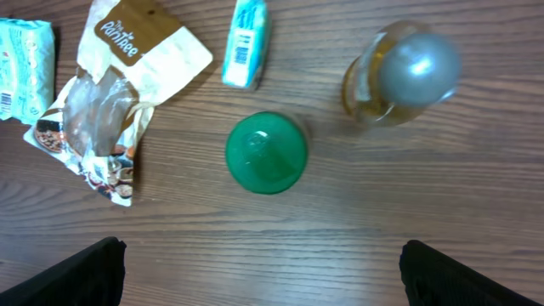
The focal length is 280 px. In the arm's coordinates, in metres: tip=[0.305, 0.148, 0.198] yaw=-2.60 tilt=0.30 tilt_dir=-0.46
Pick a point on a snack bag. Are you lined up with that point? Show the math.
Snack bag: pixel (142, 56)
Going straight down, the gripper lands at: (296, 168)
Error right in the image ≈ -0.148 m
Error up in the image ≈ 0.092 m
Image right, in the arm's axes = (cos(yaw), sin(yaw)) = (cos(-2.60), sin(-2.60)) = (-0.857, -0.516)
Image up, in the arm's axes = (-sin(yaw), cos(yaw)) = (0.516, -0.857)
Move = error right · image right + error up · image up = -0.148 · (-0.857, -0.516) + 0.092 · (0.516, -0.857) = (0.174, -0.002) m
Goal = tip + move = (0.305, 0.148) + (0.174, -0.002) = (0.479, 0.146) m
Length of the move = √(0.174² + (-0.002)²) = 0.174 m
Lined up (within 0.02 m)? 0.174 ≥ 0.02, so no
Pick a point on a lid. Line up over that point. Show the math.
Lid: pixel (267, 144)
Going straight down, the gripper lands at: (296, 168)
Error right in the image ≈ -0.022 m
Error up in the image ≈ 0.018 m
Image right, in the arm's axes = (cos(yaw), sin(yaw)) = (cos(-2.60), sin(-2.60)) = (-0.857, -0.516)
Image up, in the arm's axes = (-sin(yaw), cos(yaw)) = (0.516, -0.857)
Move = error right · image right + error up · image up = -0.022 · (-0.857, -0.516) + 0.018 · (0.516, -0.857) = (0.028, -0.004) m
Goal = tip + move = (0.305, 0.148) + (0.028, -0.004) = (0.333, 0.144) m
Length of the move = √(0.028² + (-0.004)²) = 0.028 m
Already lined up (within 0.02 m)? 0.028 ≥ 0.02, so no
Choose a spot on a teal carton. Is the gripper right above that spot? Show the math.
Teal carton: pixel (250, 25)
Going straight down, the gripper lands at: (296, 168)
Error right in the image ≈ -0.043 m
Error up in the image ≈ 0.115 m
Image right, in the arm's axes = (cos(yaw), sin(yaw)) = (cos(-2.60), sin(-2.60)) = (-0.857, -0.516)
Image up, in the arm's axes = (-sin(yaw), cos(yaw)) = (0.516, -0.857)
Move = error right · image right + error up · image up = -0.043 · (-0.857, -0.516) + 0.115 · (0.516, -0.857) = (0.096, -0.076) m
Goal = tip + move = (0.305, 0.148) + (0.096, -0.076) = (0.401, 0.072) m
Length of the move = √(0.096² + (-0.076)²) = 0.122 m
Lined up (within 0.02 m)? 0.122 ≥ 0.02, so no
